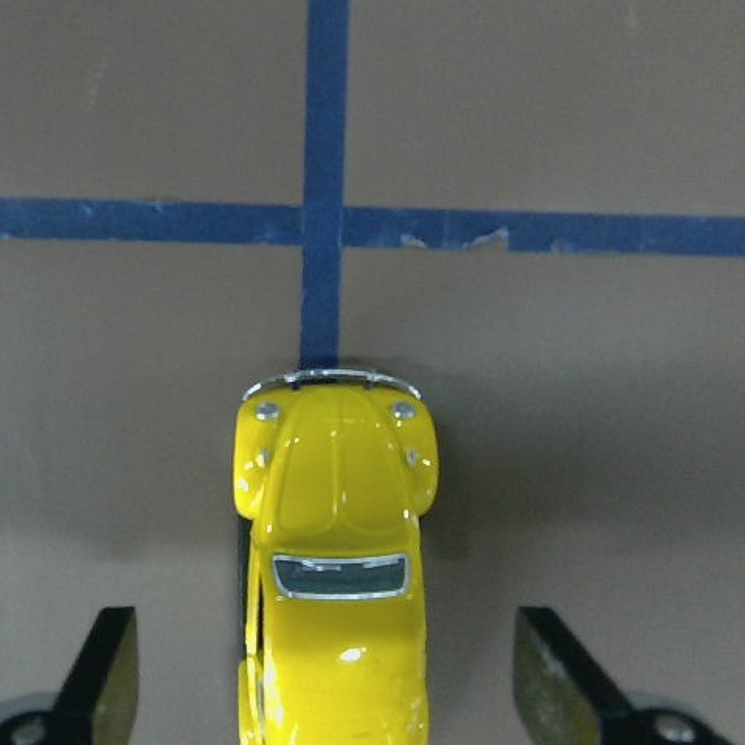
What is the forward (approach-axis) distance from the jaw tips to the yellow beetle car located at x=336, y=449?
approx. 0.006 m
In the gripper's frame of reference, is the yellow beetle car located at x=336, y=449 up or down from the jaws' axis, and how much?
0.041 m up
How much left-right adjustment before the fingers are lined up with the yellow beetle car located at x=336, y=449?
0.003 m to the right
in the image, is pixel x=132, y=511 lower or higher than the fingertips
higher
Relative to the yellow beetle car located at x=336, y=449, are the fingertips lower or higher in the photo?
lower
